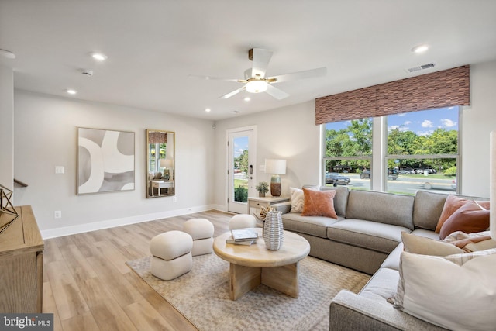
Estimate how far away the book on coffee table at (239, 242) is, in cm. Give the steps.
Opposite edges: (226, 239), (256, 242)
True span ≈ 29.4 cm
Span in pixels = √((256 - 226)² + (242 - 239)²) = 30 px
Focal length ≈ 230 px
Distance = focal length · true span / span in pixels = 230 · 29.4 / 30 = 225.4 cm
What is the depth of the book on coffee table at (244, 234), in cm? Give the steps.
Opposite edges: (231, 235), (257, 233)
True span ≈ 26.0 cm
Span in pixels = √((257 - 231)² + (235 - 233)²) = 26 px
Distance = focal length · true span / span in pixels = 230 · 26.0 / 26 = 230.0 cm
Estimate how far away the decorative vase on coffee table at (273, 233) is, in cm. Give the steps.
Opposite edges: (273, 210), (273, 251)
True span ≈ 36.6 cm
Span in pixels = 251 - 210 = 41 px
Distance = focal length · true span / span in pixels = 230 · 36.6 / 41 = 205.3 cm
